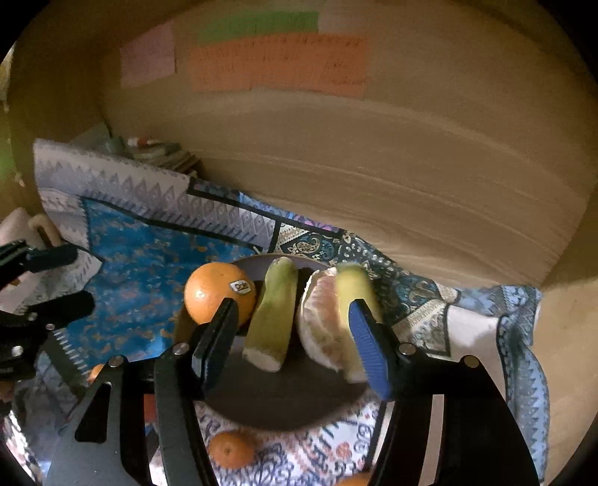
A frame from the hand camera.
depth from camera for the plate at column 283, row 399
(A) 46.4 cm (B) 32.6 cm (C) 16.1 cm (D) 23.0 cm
C
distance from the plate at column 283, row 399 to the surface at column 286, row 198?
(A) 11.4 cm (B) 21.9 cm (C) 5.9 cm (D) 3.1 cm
B
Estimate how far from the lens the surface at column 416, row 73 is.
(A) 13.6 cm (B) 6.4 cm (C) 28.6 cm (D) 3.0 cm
A
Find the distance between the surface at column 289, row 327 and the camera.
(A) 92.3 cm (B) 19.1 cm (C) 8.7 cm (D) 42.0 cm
B
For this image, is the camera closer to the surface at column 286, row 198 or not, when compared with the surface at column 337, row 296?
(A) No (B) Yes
A
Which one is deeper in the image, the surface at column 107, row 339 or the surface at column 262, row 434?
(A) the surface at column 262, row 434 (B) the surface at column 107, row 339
B
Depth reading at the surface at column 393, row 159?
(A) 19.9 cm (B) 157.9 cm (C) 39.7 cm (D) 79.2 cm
A
